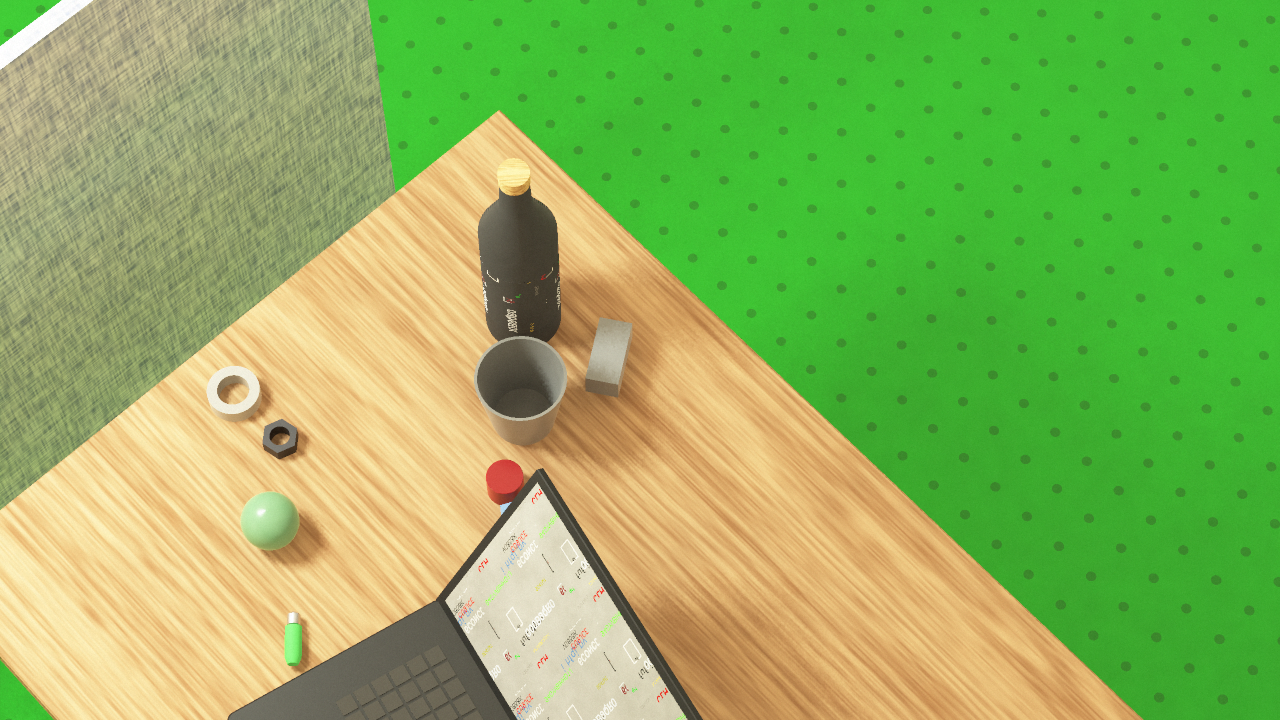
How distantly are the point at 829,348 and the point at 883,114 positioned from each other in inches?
13.68

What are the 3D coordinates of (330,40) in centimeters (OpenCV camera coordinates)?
(-33.6, -34.7, 321.7)

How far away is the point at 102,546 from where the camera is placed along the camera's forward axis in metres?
2.87

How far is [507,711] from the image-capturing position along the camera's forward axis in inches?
109.84

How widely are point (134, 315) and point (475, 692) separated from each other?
770 mm

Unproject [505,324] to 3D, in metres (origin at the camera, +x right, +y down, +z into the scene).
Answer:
(-0.133, -0.035, 2.919)

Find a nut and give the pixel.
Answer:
(276,430)

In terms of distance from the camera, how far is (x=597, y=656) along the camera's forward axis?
2685 mm

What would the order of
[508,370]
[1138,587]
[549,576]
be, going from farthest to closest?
[1138,587], [508,370], [549,576]

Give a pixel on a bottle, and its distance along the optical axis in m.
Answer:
[519, 259], 2.791 m

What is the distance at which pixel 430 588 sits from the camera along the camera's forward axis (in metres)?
2.86

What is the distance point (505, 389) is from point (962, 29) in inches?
48.38

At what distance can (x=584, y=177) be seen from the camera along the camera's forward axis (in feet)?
12.55

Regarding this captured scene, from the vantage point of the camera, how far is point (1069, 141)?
385.2 centimetres

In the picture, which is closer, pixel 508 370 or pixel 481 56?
pixel 508 370

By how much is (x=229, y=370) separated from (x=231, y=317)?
60.0cm

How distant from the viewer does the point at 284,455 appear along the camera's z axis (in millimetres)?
2910

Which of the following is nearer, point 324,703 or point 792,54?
point 324,703

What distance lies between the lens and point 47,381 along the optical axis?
3296 mm
